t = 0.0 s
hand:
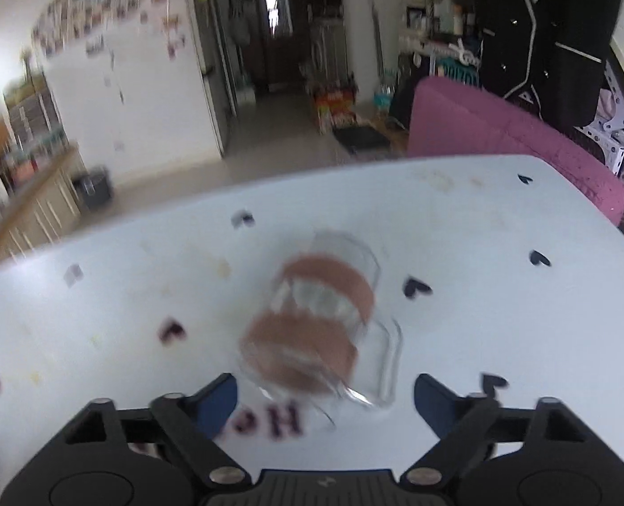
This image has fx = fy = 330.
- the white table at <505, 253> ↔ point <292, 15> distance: 157 inches
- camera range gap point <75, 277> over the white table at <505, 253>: 2 inches
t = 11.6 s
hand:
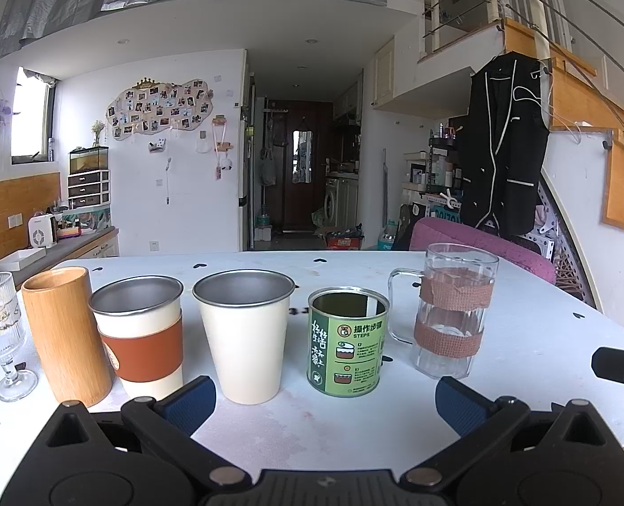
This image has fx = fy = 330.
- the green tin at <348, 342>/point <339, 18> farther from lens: Point <339, 18>
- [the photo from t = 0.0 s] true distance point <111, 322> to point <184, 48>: 81 inches
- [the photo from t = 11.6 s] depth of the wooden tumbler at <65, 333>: 8 inches
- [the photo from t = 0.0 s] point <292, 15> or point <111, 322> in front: Point <111, 322>
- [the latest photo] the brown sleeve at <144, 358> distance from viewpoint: 8 inches
